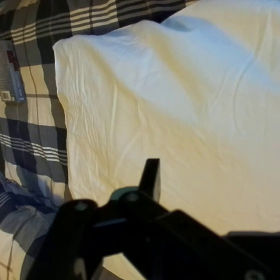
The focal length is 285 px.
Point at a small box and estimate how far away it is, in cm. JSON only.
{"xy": [7, 72], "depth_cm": 84.4}
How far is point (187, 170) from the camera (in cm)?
32.8
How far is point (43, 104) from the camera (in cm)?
77.5
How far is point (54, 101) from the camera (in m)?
0.73
